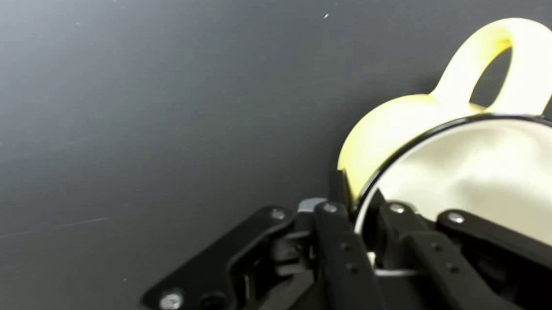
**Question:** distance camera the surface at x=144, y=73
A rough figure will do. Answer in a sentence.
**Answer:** It's 22cm away.

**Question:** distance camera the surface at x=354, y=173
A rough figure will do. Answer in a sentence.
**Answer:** It's 17cm away.

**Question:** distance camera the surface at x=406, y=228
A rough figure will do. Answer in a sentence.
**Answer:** It's 11cm away.

